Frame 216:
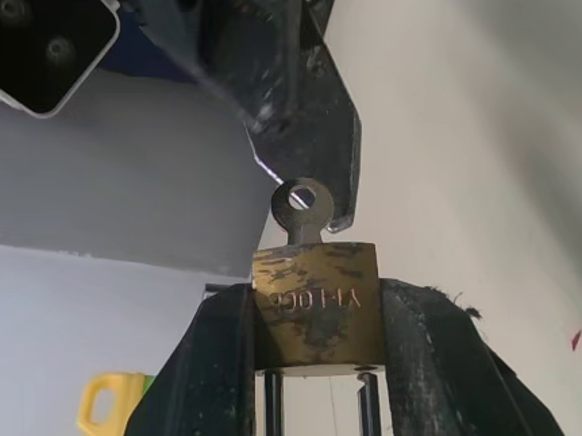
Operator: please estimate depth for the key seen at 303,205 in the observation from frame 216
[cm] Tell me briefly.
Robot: Roughly 11.9 cm from the viewpoint.
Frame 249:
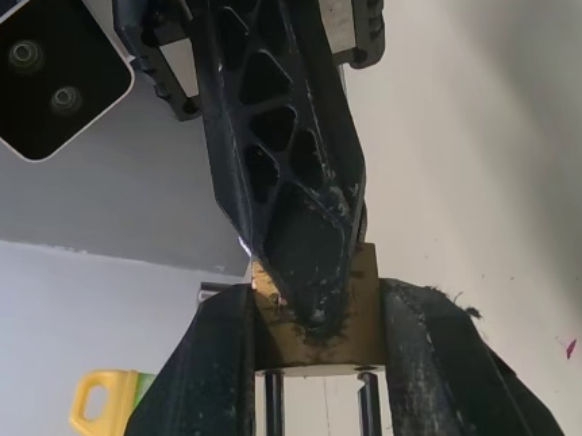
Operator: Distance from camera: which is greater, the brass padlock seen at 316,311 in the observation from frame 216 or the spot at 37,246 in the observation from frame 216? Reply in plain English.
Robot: The spot at 37,246 in the observation from frame 216, I'd say.
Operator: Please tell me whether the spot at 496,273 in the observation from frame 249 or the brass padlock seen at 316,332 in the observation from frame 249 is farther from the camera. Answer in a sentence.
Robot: The spot at 496,273 in the observation from frame 249 is farther.
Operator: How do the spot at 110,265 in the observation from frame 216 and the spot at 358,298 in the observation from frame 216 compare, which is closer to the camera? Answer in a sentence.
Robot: The spot at 358,298 in the observation from frame 216 is nearer the lens.
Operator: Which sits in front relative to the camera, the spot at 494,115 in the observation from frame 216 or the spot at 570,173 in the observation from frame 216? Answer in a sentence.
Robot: I'd say the spot at 570,173 in the observation from frame 216.
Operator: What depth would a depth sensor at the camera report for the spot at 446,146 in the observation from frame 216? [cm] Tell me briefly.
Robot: 27.4 cm.
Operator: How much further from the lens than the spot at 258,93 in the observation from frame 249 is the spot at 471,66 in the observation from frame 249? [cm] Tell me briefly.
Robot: Close to 16.2 cm.
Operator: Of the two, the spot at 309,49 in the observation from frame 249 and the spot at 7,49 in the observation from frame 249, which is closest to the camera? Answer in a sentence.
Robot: That would be the spot at 309,49 in the observation from frame 249.
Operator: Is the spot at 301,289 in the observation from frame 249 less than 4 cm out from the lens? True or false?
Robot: False.
